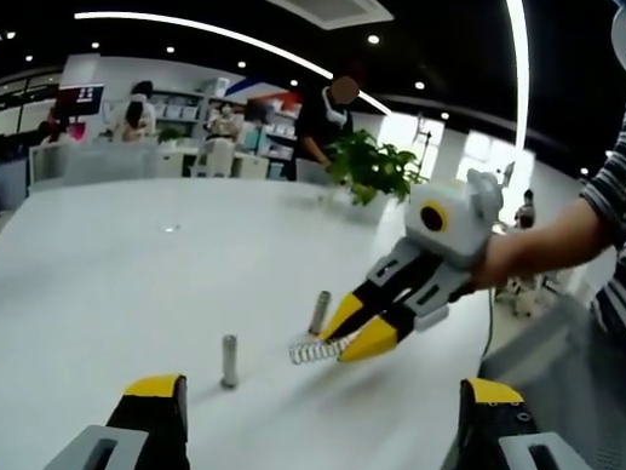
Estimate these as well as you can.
the spot at pixel (x=273, y=160) observed depth (millimetres) ... 4644
the spot at pixel (x=363, y=304) camera distance (millimetres) ... 209
estimated depth of the spot at pixel (x=390, y=273) (millimetres) ... 226
which nearer the spot at pixel (x=412, y=434) vs the spot at pixel (x=523, y=108) ... spot at pixel (x=412, y=434)
the spot at pixel (x=291, y=377)-to-spot at pixel (x=425, y=68) depth gap (millimetres) ... 3126
